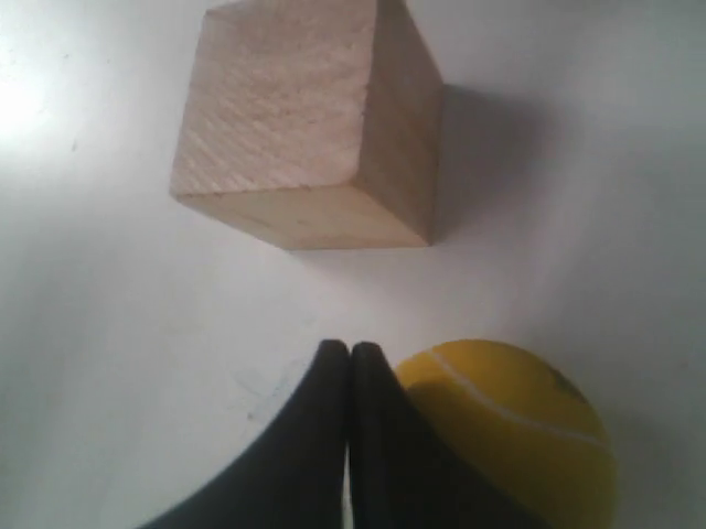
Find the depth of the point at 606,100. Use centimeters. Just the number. 16.4
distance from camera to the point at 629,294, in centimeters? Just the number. 14.3
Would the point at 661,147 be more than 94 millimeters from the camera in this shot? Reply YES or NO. YES
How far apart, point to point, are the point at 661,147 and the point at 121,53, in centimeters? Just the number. 24.1
